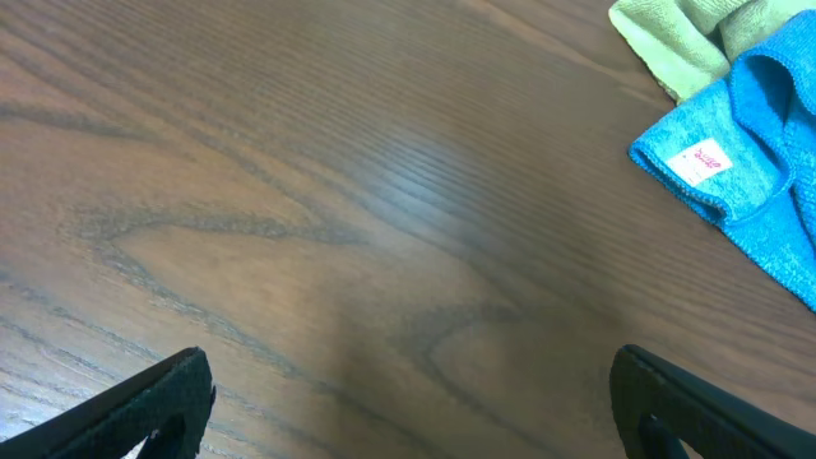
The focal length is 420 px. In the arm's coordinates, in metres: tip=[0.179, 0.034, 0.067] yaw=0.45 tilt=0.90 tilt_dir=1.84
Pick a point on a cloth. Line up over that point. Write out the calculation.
Cloth: pixel (686, 36)
Where the gripper would land: (361, 399)
Offset right in the picture: about 0.208 m
Offset up in the picture: about 0.230 m
Picture right, in the arm's axes = (cos(yaw), sin(yaw)) = (cos(0.45), sin(0.45)) = (0.900, 0.435)
Picture up, in the arm's axes = (-sin(yaw), cos(yaw)) = (-0.435, 0.900)
Move = offset right * picture right + offset up * picture up = 0.208 * (0.900, 0.435) + 0.230 * (-0.435, 0.900) = (0.087, 0.297) m
Target = tip + move = (0.179, 0.034) + (0.087, 0.297) = (0.266, 0.331) m
Distance to move = sqrt(0.087^2 + 0.297^2) = 0.309 m
Lined up before the move (within 0.02 m)? 0.309 >= 0.02, so no
